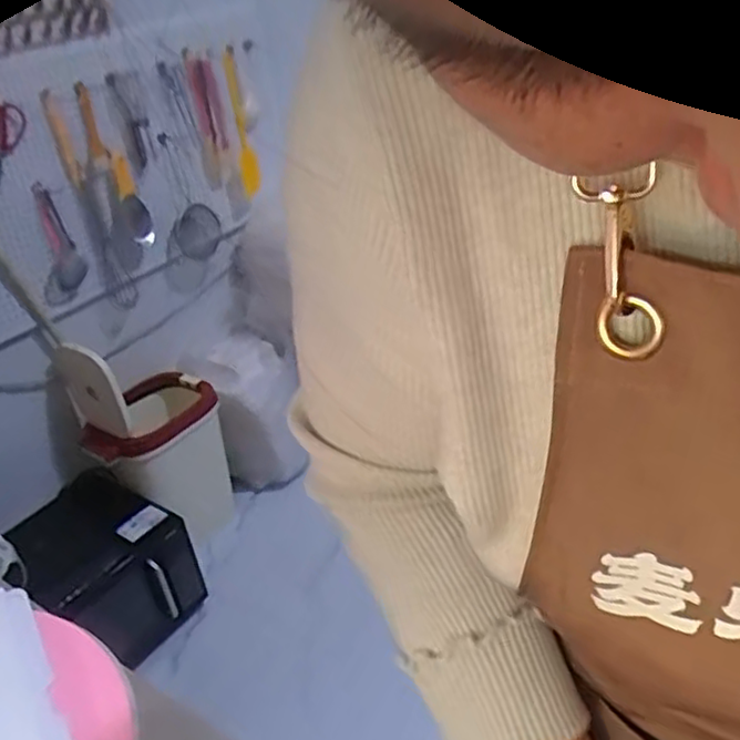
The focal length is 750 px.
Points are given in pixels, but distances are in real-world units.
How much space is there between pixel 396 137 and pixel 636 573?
0.178 m

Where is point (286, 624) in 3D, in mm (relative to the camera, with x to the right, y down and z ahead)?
(-164, 498, 1474)

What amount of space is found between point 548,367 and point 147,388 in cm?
143.5

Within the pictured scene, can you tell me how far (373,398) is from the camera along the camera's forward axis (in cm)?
34.6

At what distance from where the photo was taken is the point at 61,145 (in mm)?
1444

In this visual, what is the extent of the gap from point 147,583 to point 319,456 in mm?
1152

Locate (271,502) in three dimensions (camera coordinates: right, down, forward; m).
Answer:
(-0.240, 0.324, 1.841)

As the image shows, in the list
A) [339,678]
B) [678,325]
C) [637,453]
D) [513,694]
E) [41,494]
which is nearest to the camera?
[678,325]

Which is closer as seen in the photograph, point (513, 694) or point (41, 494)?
point (513, 694)

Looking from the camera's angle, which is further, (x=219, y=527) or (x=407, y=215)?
(x=219, y=527)

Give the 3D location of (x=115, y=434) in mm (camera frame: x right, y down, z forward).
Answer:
(-504, 129, 1493)

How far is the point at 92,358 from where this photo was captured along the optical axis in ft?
4.949

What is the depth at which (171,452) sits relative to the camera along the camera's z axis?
155.8 centimetres

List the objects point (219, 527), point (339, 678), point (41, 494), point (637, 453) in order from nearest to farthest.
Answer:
1. point (637, 453)
2. point (339, 678)
3. point (41, 494)
4. point (219, 527)

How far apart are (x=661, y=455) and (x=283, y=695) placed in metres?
1.226

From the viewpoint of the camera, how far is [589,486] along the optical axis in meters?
0.272

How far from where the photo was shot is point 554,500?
0.926 ft

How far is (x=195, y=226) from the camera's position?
1701mm

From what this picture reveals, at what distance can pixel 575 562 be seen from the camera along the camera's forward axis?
28.9 cm

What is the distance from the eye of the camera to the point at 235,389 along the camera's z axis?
5.744 feet

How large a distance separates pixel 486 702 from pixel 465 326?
0.227 metres

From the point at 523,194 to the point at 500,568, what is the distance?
173 millimetres

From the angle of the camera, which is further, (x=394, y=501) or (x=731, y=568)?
(x=394, y=501)
